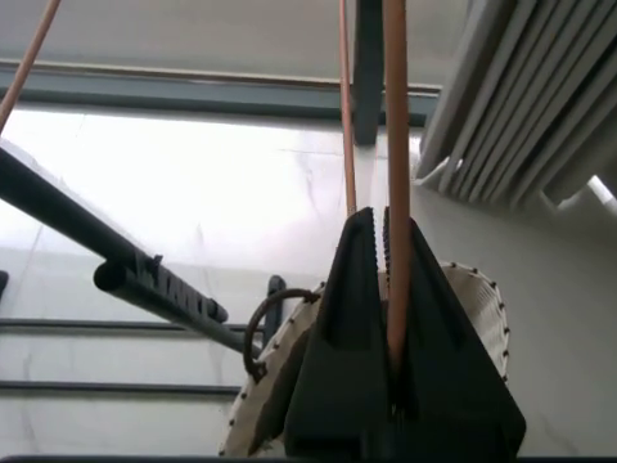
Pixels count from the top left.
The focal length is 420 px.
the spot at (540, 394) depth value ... 0.919 m
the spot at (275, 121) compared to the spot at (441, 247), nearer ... The spot at (441, 247)
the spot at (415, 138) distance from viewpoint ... 1.173 m
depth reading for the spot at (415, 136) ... 1.176 m
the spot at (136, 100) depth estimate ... 1.247 m
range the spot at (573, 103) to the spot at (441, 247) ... 0.452 m
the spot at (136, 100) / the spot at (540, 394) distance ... 1.320 m
